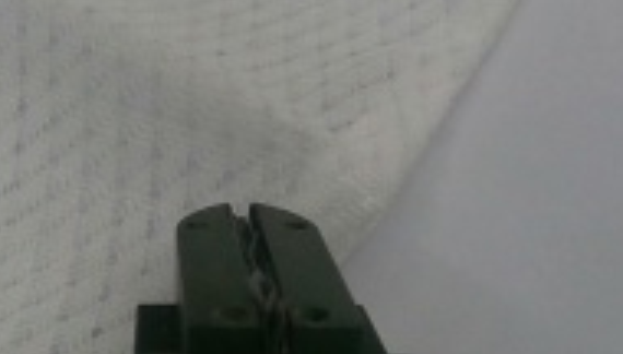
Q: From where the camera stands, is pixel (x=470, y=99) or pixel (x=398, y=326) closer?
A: pixel (x=398, y=326)
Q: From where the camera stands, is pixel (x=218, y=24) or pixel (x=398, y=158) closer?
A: pixel (x=398, y=158)
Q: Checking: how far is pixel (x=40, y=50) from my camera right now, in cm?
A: 14.1
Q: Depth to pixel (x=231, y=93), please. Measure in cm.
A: 13.9
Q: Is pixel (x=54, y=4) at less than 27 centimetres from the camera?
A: Yes.
